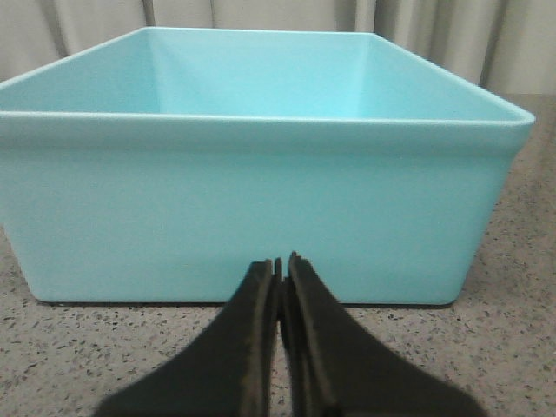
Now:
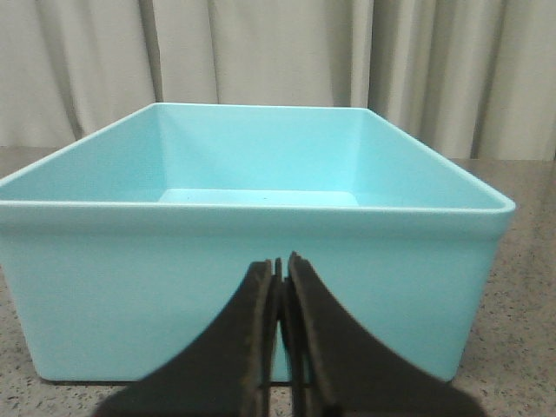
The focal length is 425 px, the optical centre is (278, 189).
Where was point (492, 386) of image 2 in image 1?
[494, 307]
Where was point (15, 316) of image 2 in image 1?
[8, 242]
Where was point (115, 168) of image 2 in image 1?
[106, 94]
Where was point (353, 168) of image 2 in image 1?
[356, 98]
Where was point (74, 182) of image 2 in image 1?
[60, 104]
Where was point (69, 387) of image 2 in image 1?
[65, 308]
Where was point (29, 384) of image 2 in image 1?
[24, 305]
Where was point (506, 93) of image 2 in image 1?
[520, 21]
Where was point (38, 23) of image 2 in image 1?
out of view
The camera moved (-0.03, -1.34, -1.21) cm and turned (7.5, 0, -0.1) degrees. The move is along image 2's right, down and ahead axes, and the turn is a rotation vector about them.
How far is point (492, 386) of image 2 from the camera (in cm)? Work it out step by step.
Same point in image 1: (494, 307)
Lens distortion: small
With the camera's turn undone = (494, 307) rotated by (-7.5, 0, 0.1) degrees = (504, 370)
Shift in y = 370 - 386 = -16 px
Pixels from centre = 370 - 189 = 181 px
Depth = (focal length × move down - pixels from centre × move ahead) / shift = (425 × (-1.34) - 181 × (-1.21)) / (-16) = (-569.5 - (-219.01)) / (-16) = -350.49 / (-16) = 21.9 cm
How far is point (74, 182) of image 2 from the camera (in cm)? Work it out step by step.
Same point in image 1: (60, 104)
Lens distortion: small
With the camera's turn undone = (60, 104) rotated by (-7.5, 0, 0.1) degrees = (64, 160)
Shift in y = 160 - 182 = -22 px
Pixels from centre = 160 - 189 = -29 px
Depth = (focal length × move down - pixels from centre × move ahead) / shift = (425 × (-1.34) - (-29) × (-1.21)) / (-22) = (-569.5 - 35.09) / (-22) = -604.59 / (-22) = 27.5 cm
